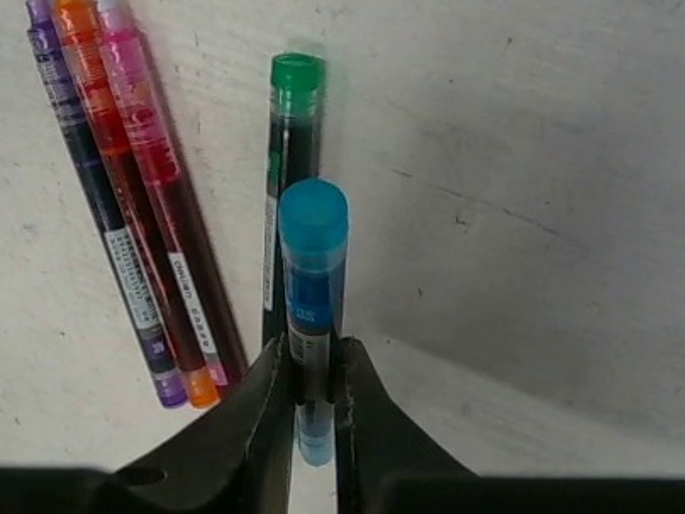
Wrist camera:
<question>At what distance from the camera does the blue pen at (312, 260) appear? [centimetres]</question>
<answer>Approx. 9.7 centimetres.</answer>
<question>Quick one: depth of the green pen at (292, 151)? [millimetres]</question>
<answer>Approx. 137 millimetres.</answer>
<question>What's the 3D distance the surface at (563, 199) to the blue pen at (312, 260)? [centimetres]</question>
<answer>Approx. 5.4 centimetres.</answer>
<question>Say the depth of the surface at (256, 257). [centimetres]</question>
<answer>Approx. 16.6 centimetres.</answer>
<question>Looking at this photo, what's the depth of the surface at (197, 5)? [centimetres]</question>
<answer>Approx. 14.2 centimetres.</answer>
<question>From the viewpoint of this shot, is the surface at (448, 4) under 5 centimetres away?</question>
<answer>No.</answer>
